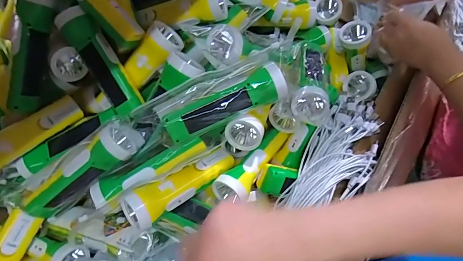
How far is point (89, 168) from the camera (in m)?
0.399
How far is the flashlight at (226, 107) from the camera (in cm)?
41.0
